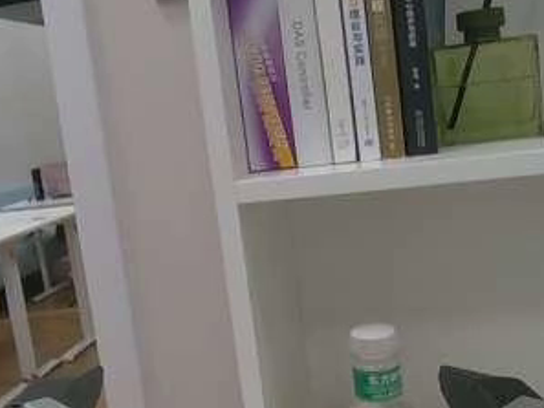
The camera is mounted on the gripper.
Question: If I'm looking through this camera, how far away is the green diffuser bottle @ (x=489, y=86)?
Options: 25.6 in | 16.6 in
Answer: 25.6 in

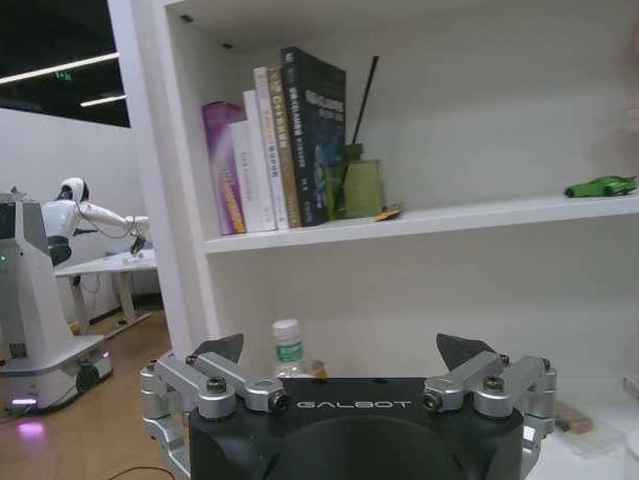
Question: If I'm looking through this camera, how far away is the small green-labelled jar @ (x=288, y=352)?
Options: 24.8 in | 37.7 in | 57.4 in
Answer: 24.8 in

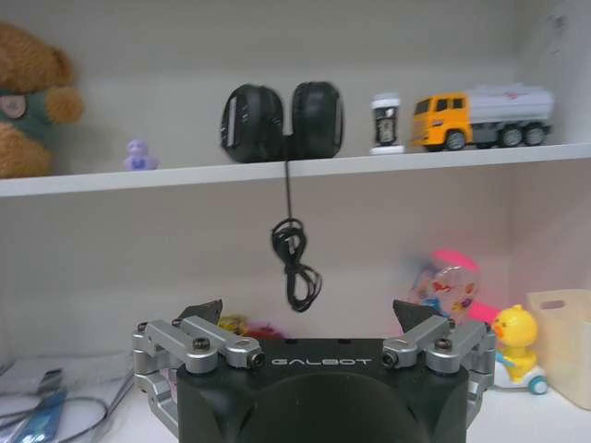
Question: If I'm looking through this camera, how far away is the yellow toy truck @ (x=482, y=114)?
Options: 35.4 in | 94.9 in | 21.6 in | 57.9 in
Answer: 21.6 in

